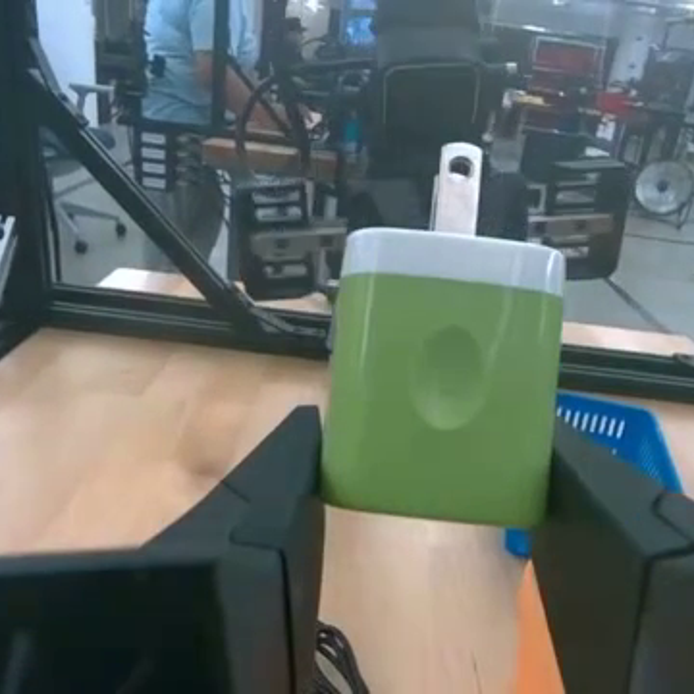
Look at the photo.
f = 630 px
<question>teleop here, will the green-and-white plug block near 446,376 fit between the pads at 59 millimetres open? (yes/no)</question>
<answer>Yes</answer>
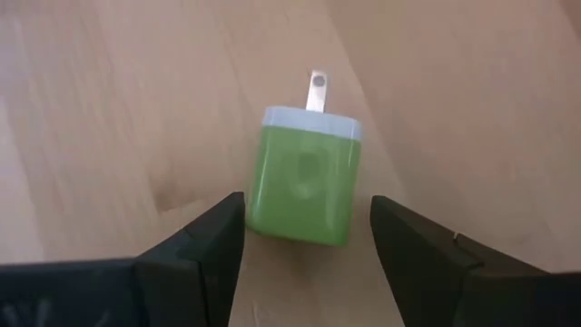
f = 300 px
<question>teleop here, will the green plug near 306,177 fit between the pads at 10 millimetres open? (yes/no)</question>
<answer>No</answer>
